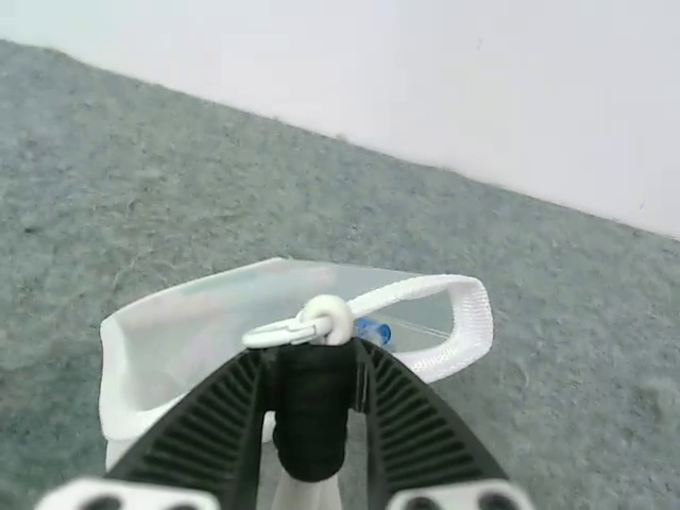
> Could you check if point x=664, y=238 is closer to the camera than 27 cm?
No.
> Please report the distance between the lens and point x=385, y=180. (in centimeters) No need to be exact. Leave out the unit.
48
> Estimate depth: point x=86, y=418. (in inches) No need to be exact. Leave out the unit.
10
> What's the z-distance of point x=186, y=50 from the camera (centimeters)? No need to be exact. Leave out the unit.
47
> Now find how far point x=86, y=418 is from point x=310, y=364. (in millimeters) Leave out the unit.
212
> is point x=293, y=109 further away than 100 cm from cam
No.
